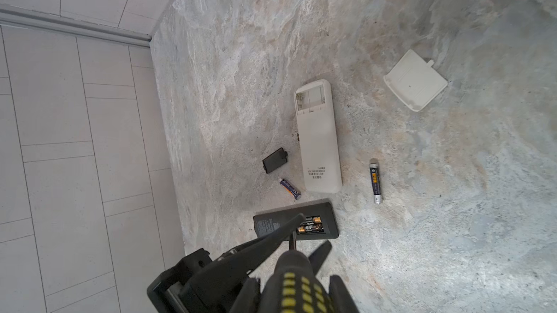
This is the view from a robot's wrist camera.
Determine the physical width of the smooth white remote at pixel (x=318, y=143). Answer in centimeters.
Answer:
~5.3cm
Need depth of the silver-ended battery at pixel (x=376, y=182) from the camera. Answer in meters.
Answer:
~0.265m
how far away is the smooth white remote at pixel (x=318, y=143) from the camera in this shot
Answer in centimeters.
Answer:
~30.2cm
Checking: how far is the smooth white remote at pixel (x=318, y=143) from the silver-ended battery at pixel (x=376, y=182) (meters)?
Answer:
~0.082m
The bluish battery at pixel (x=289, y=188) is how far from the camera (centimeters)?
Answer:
~36.2cm
